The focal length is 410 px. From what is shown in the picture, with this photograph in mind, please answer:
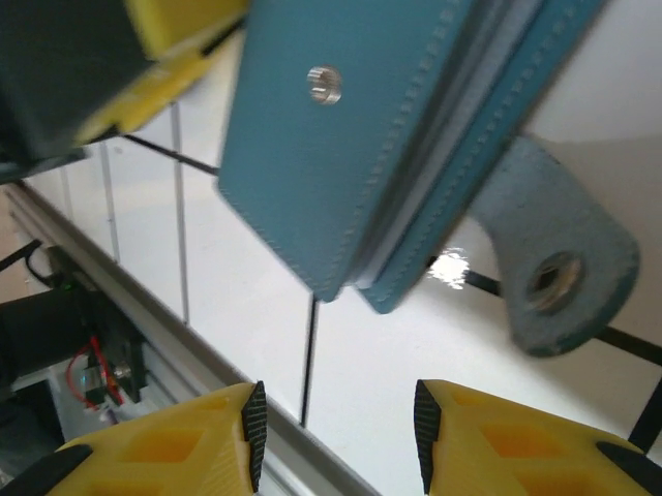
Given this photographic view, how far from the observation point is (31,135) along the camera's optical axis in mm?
95

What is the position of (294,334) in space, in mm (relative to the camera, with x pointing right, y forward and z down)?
(-15, 168, 34)

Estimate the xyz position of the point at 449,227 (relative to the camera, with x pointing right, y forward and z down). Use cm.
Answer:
(3.1, 10.8, -0.6)

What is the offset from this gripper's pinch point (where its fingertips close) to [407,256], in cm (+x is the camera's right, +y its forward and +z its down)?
(1.9, 1.9, -3.3)

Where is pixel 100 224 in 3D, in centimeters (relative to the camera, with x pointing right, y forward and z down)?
(-17.4, 30.7, -2.1)

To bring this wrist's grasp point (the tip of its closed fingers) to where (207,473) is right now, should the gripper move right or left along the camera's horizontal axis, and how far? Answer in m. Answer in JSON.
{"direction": "left", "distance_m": 0.019}

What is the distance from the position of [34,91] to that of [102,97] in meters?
0.014

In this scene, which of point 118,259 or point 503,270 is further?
point 118,259

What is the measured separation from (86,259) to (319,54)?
344 millimetres

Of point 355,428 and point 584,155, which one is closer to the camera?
point 584,155

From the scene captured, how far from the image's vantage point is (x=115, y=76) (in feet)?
0.312

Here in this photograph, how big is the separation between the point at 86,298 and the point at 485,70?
36.3 centimetres

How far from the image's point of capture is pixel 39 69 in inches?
3.57

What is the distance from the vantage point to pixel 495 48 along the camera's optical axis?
0.081m

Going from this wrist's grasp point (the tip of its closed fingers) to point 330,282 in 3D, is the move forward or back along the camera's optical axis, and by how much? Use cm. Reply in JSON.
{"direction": "forward", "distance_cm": 1.9}

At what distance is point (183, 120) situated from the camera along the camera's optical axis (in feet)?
0.619

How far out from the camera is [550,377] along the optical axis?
0.099m

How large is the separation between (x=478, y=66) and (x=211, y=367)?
20.7 cm

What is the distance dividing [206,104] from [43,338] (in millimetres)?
264

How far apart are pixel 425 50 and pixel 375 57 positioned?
0.011 m

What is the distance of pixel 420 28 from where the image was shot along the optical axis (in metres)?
0.077

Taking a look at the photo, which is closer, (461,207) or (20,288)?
(461,207)

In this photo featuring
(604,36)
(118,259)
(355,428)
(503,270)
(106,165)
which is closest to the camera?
(604,36)

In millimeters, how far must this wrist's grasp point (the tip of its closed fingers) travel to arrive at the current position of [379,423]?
61

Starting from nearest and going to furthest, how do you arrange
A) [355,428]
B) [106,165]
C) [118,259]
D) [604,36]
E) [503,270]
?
[604,36] → [503,270] → [355,428] → [106,165] → [118,259]

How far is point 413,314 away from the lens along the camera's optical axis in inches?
4.84

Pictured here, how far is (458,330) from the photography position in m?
0.113
